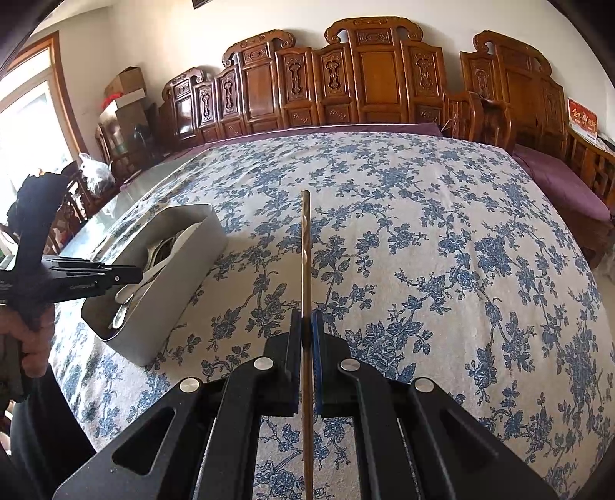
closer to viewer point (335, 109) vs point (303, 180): point (303, 180)
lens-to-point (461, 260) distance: 8.3 inches
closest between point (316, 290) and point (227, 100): point (316, 290)
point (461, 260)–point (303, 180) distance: 11.2 inches
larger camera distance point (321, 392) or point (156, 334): point (156, 334)
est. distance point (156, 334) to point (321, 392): 7.7 inches
